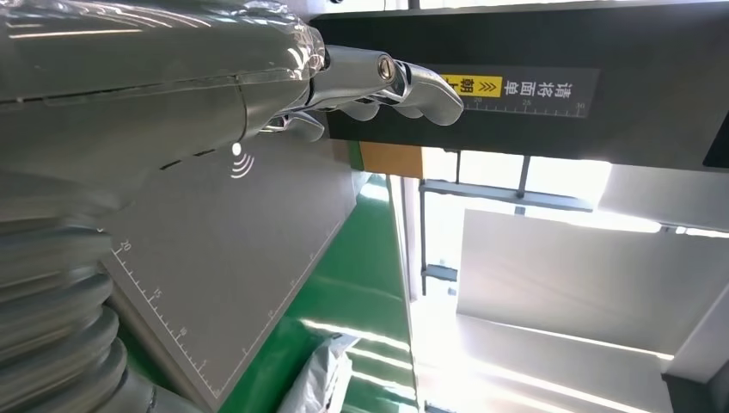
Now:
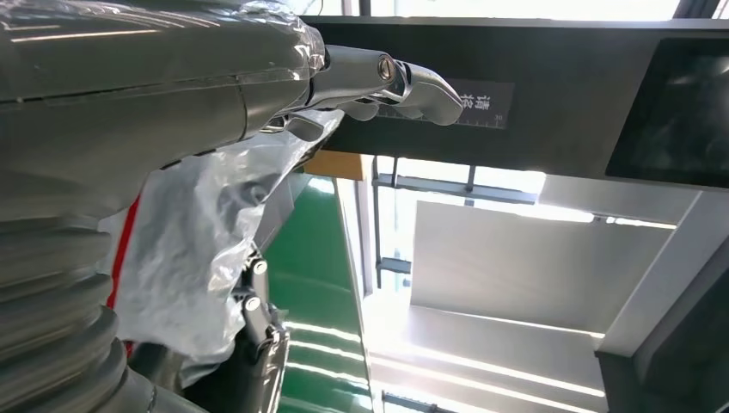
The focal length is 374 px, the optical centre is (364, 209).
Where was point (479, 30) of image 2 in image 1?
[561, 15]
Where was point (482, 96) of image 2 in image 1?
[563, 84]
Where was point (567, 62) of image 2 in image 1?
[662, 43]
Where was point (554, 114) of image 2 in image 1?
[644, 100]
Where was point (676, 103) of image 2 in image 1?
out of view
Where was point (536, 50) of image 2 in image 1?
[626, 32]
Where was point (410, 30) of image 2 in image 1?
[486, 19]
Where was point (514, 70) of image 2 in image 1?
[599, 55]
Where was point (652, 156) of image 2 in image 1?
out of view
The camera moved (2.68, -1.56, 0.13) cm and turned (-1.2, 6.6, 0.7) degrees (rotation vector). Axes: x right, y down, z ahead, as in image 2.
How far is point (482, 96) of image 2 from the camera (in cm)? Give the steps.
Same point in image 1: (563, 84)
Lens distortion: small
Without the rotation = (563, 84) rotated by (1.2, -6.6, -0.7) degrees = (510, 80)
Parallax in x = 510 - 482 = 28 px
Pixels from centre = 510 - 364 = 146 px
Depth = (focal length * move right - pixels from centre * move ahead) / parallax = (374 * 2.68 - 146 * 0.13) / 28 = (1002.32 - 18.98) / 28 = 983.34 / 28 = 35.1 cm
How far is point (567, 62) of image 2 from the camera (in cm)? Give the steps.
Same point in image 1: (662, 43)
Lens distortion: small
Without the rotation = (662, 43) rotated by (1.2, -6.6, -0.7) degrees = (598, 44)
Parallax in x = 598 - 567 = 31 px
Pixels from centre = 598 - 364 = 234 px
Depth = (focal length * move right - pixels from centre * move ahead) / parallax = (374 * 2.68 - 234 * 0.13) / 31 = (1002.32 - 30.42) / 31 = 971.9 / 31 = 31.4 cm
